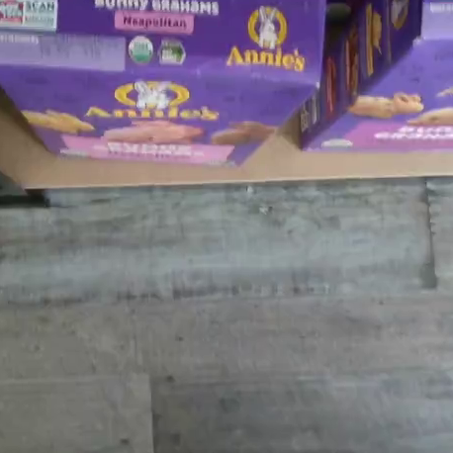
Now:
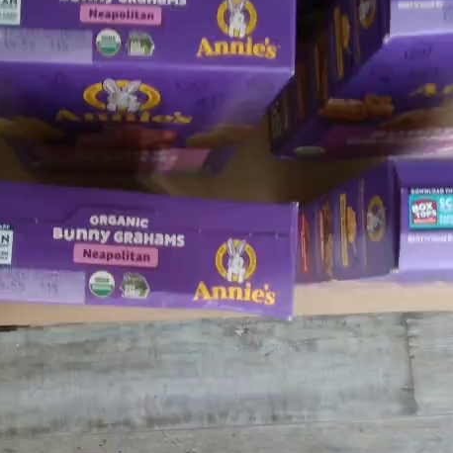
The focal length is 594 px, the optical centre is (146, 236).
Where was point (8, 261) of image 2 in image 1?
[55, 32]
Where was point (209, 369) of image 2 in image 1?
[233, 245]
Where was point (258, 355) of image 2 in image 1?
[281, 232]
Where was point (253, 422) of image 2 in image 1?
[275, 295]
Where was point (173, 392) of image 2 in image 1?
[199, 266]
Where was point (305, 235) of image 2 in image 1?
[331, 77]
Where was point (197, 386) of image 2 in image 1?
[222, 261]
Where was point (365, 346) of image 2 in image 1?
[386, 223]
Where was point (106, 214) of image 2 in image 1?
out of view
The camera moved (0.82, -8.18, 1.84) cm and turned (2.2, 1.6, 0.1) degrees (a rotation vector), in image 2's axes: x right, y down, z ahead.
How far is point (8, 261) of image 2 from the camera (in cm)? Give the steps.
Match in image 1: (55, 32)
Lens distortion: small
With the camera's turn undone = (55, 32) rotated by (-2.2, -1.6, -0.1) degrees = (39, 56)
Disparity in y = 56 − 261 = -205 px
Pixels from centre = 56 − 236 = -180 px
Depth = (focal length × move down − pixels from centre × move ahead) ÷ disparity = (594 × (-8.18) − (-180) × 1.84) ÷ (-205) = (-4858.92 − (-331.2)) ÷ (-205) = -4527.72 ÷ (-205) = 22.1 cm
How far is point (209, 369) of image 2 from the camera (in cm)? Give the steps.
Match in image 1: (233, 245)
Lens distortion: small
With the camera's turn undone = (233, 245) rotated by (-2.2, -1.6, -0.1) degrees = (216, 268)
Disparity in y = 268 − 369 = -101 px
Pixels from centre = 268 − 236 = 32 px
Depth = (focal length × move down − pixels from centre × move ahead) ÷ disparity = (594 × (-8.18) − 32 × 1.84) ÷ (-101) = (-4858.92 − 58.88) ÷ (-101) = -4917.8 ÷ (-101) = 48.7 cm
